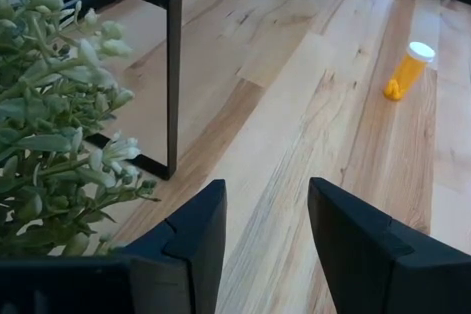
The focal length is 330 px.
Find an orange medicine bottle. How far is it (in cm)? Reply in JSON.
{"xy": [419, 55], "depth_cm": 31.9}
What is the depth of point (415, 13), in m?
0.54
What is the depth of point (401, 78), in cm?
34.9
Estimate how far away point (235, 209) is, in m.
0.24
